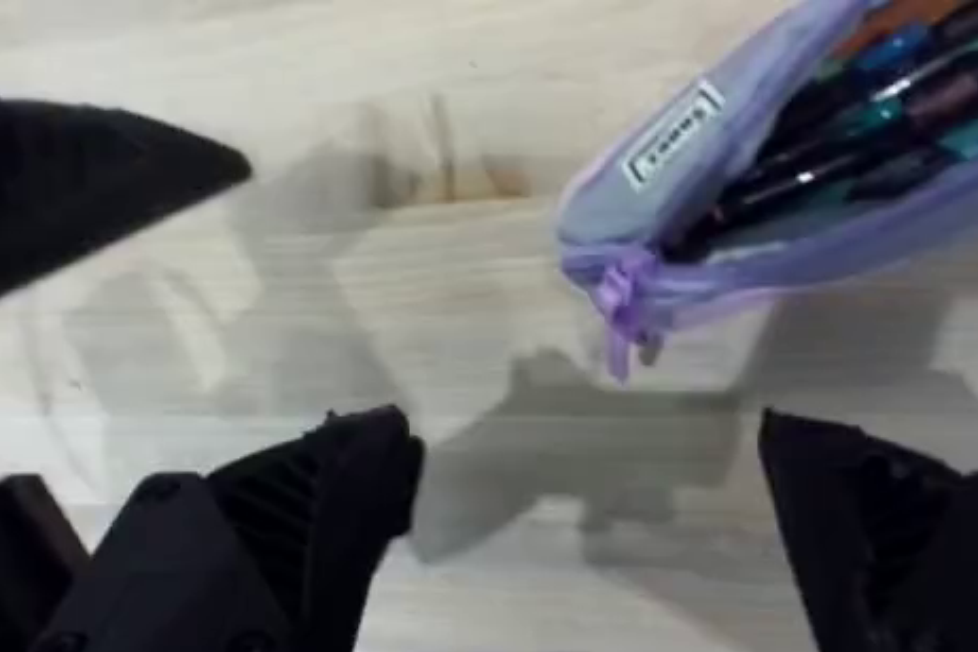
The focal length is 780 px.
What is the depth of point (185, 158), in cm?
22.1
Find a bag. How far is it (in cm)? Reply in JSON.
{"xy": [648, 162], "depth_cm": 24.5}
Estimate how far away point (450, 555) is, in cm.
35.0
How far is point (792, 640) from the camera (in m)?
0.313
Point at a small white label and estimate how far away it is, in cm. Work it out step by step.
Position in the image: (694, 113)
Endpoints: (629, 177), (717, 91)
Span in the image = √((717 - 629)² + (177 - 91)²) = 123 px
Real span ≈ 3.7 cm
Distance = focal length · real span / span in the image = 780 · 3.7 / 123 = 23.5 cm
